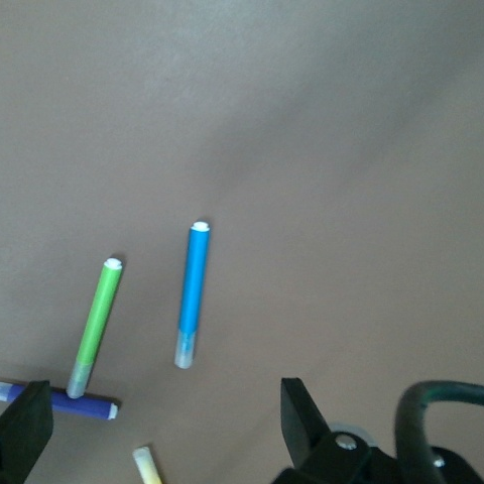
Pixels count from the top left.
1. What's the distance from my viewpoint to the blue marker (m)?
0.337
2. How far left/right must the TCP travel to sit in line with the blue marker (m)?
right 0.013
